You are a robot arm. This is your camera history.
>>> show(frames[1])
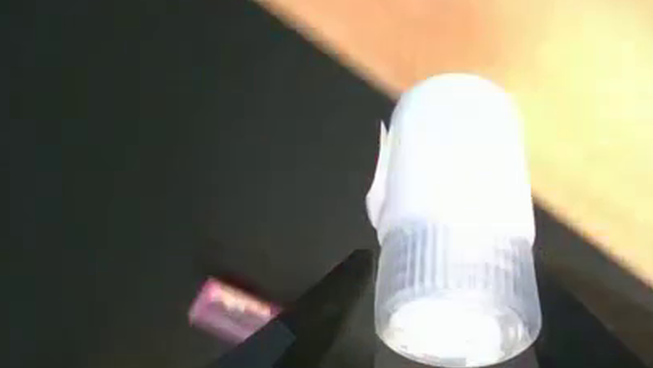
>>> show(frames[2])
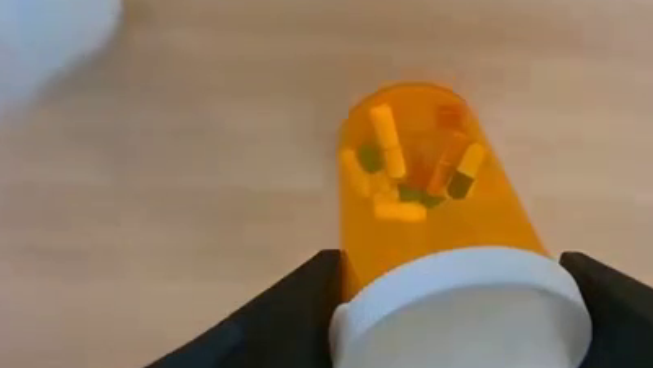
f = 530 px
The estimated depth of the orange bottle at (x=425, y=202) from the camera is 8.9 cm.
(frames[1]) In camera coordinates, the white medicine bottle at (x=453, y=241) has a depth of 9.5 cm.
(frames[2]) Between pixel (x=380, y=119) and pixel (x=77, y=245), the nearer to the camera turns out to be pixel (x=380, y=119).
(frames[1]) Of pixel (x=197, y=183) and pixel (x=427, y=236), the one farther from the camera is pixel (x=197, y=183).
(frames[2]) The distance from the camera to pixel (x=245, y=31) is 13.3 cm.
